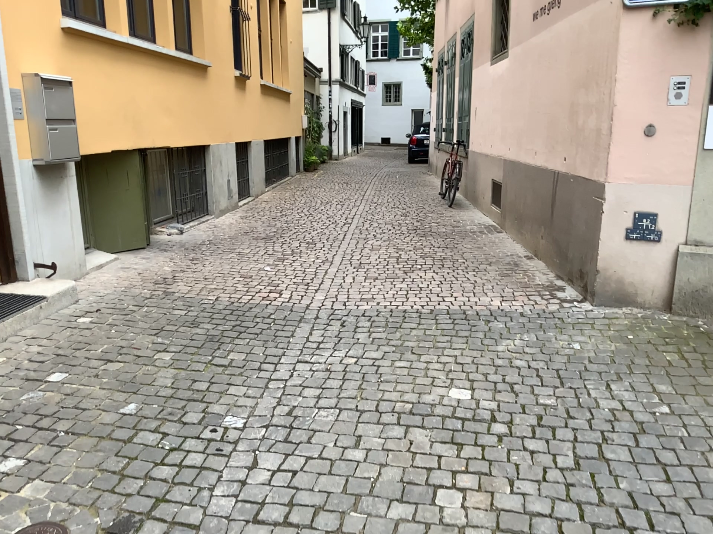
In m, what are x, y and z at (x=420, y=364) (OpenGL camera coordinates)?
(0.41, -0.57, -3.48)

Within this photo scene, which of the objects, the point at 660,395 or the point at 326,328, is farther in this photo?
the point at 326,328

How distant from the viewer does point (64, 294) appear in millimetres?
4477

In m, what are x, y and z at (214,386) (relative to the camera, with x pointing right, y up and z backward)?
(-0.74, -0.65, -3.19)

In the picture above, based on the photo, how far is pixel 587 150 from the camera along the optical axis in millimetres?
4484

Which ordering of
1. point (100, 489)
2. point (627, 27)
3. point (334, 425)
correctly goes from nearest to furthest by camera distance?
point (100, 489) < point (334, 425) < point (627, 27)

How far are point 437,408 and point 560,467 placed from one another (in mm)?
681

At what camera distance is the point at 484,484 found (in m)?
2.32

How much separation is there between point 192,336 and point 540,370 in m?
2.19

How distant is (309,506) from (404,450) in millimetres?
539

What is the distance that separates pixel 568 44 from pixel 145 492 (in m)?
4.45

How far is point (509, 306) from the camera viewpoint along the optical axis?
14.7ft

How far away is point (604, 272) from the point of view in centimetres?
432

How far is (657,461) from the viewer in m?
2.43

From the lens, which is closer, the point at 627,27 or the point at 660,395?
the point at 660,395

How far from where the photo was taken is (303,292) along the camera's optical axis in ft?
16.4

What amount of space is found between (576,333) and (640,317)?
59 cm

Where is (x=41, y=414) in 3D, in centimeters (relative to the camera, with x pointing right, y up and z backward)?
(-146, -70, -279)

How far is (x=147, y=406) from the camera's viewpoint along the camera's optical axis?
294 cm

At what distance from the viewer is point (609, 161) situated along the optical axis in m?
4.17

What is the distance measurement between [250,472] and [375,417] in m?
0.70

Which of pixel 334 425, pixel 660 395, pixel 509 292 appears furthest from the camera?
pixel 509 292
